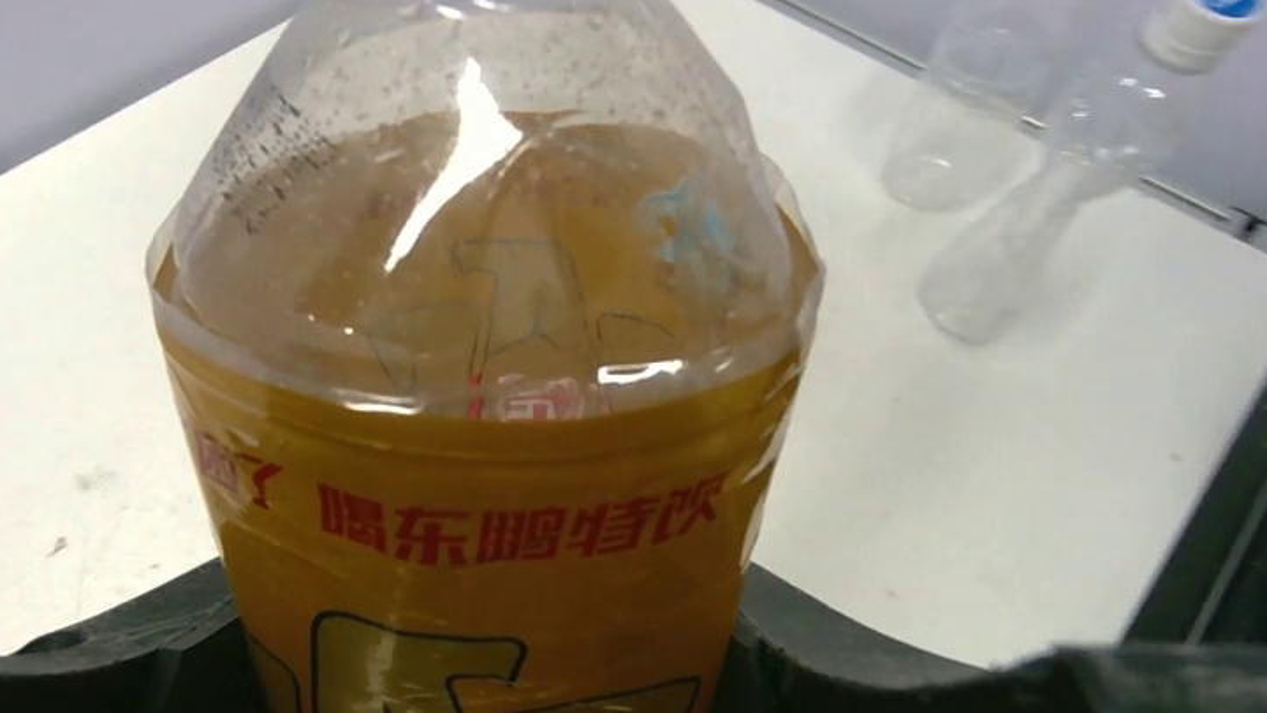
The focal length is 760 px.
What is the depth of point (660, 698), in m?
0.08
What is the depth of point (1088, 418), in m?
0.43
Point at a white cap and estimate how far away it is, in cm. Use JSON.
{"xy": [1188, 30], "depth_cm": 29.3}
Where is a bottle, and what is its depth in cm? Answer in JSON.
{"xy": [1127, 110], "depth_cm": 32.2}
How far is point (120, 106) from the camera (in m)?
0.57
